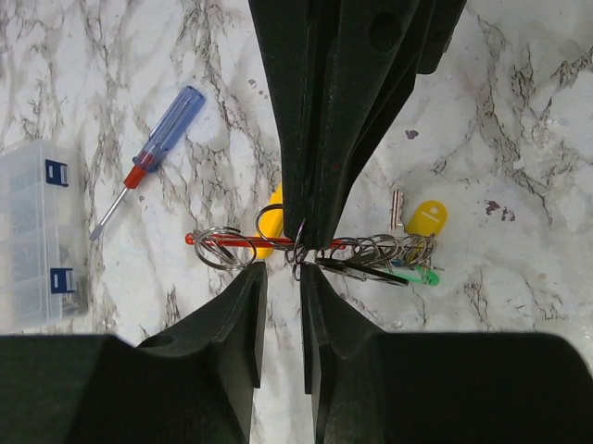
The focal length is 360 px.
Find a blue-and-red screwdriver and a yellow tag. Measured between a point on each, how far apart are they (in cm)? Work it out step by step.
Blue-and-red screwdriver: pixel (188, 102), depth ≈ 35.5 cm
Yellow tag: pixel (429, 219), depth ≈ 26.5 cm
Gap across the image ≈ 23.5 cm
Depth gap = 35.5 - 26.5 = 9.0 cm
Total distance = sqrt(gap across the image^2 + depth gap^2) = sqrt(23.5^2 + 9.0^2) = 25.2 cm
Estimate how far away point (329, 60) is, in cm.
9.9
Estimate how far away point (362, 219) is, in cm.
28.6
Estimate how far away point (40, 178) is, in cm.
38.4
